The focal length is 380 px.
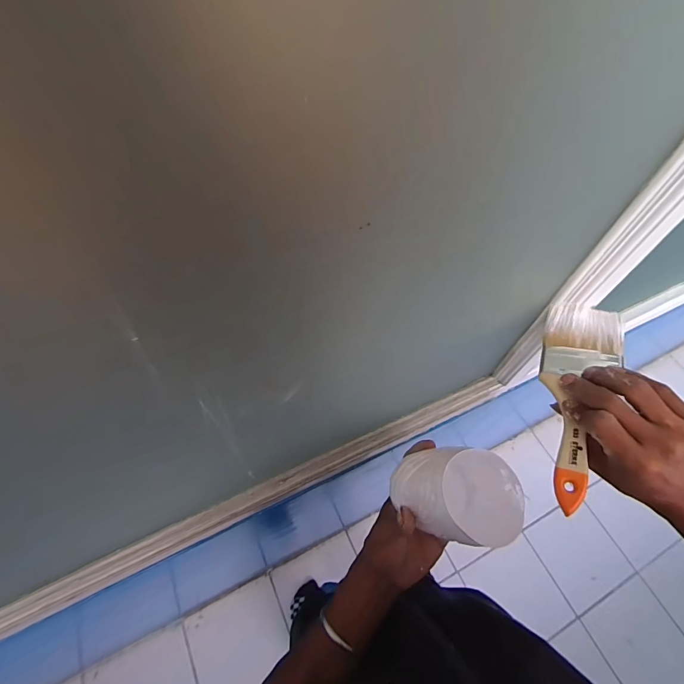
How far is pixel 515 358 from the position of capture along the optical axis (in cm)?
49.8

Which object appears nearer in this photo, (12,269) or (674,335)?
(12,269)

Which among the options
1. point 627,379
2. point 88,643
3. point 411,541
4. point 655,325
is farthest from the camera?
point 655,325

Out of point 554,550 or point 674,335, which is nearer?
point 554,550

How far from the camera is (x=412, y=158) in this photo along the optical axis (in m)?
0.561

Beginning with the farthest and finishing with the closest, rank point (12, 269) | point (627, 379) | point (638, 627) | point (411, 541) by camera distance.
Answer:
point (638, 627) → point (411, 541) → point (627, 379) → point (12, 269)

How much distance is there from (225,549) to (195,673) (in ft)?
1.440

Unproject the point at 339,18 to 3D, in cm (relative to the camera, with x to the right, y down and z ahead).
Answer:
(-0.3, -38.9, 45.5)

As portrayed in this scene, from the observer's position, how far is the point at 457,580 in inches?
55.98

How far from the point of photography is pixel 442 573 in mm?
1426

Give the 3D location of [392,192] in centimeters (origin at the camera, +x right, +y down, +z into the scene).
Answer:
(7.8, -22.7, 57.6)

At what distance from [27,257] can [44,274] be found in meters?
0.017

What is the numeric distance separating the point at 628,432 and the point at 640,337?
2175 millimetres

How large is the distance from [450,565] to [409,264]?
4.324 ft

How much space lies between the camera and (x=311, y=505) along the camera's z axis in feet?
4.764

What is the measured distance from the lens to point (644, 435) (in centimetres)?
31.2

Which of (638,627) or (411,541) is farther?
(638,627)

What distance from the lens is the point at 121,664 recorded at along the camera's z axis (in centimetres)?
130.8

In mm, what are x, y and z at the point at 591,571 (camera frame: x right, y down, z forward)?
(965, 887, 1464)

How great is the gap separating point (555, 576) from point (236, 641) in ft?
3.979

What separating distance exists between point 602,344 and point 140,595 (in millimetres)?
1567

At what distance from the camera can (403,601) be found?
1.458 feet

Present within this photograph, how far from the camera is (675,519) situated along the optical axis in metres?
0.344
